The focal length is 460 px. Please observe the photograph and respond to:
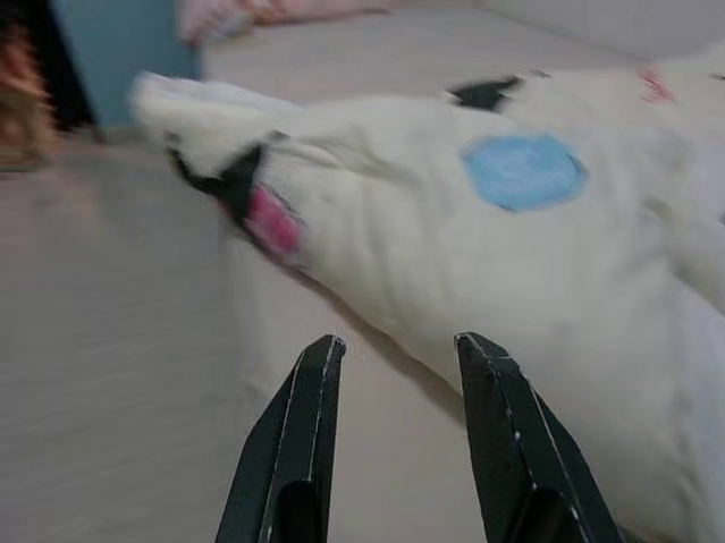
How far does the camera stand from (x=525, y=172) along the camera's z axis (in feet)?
1.067

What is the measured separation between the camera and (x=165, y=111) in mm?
538

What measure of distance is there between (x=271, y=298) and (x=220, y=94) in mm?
315

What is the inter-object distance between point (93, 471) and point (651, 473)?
2.923ft

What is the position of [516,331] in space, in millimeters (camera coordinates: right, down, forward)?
(81, 31, 242)

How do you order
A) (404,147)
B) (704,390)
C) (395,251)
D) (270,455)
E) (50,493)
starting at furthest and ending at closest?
(50,493), (404,147), (395,251), (704,390), (270,455)

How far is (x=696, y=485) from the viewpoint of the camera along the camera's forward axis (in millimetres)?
196

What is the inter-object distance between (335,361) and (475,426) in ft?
0.105

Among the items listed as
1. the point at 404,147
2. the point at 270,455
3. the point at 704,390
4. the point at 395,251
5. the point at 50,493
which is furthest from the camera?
the point at 50,493

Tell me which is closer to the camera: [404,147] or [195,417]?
[404,147]

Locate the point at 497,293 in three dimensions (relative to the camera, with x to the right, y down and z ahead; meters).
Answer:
(0.074, 0.012, 0.256)

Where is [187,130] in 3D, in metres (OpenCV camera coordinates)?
(-0.191, -0.154, 0.513)

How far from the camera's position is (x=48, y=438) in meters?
0.851

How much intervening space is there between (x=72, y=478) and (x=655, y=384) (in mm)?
924

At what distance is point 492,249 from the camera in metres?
0.275

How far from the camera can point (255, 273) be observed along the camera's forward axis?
0.424 meters

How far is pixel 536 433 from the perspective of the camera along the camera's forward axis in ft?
0.248

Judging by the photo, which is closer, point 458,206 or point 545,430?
point 545,430

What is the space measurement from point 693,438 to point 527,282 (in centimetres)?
10.1

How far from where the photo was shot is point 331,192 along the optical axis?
1.204 ft

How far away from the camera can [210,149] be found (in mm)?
475

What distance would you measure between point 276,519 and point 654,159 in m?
0.365

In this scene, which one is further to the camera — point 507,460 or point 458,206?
point 458,206
